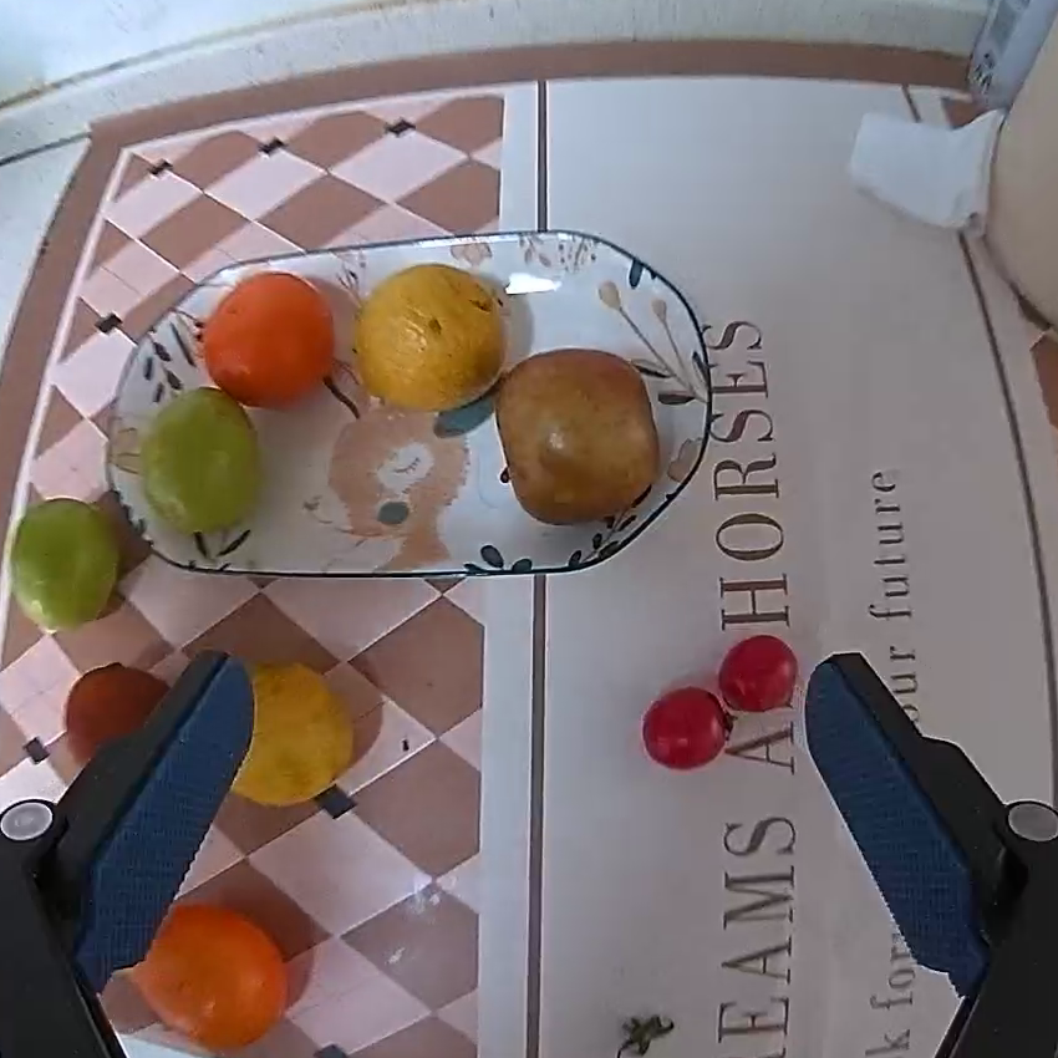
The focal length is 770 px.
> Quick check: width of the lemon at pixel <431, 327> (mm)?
59 millimeters.
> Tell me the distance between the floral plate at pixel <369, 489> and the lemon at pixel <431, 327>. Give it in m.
0.081 meters.
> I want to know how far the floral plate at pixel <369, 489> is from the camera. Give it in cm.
32.8 centimeters.
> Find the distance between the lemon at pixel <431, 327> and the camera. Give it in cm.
28.9 centimeters.
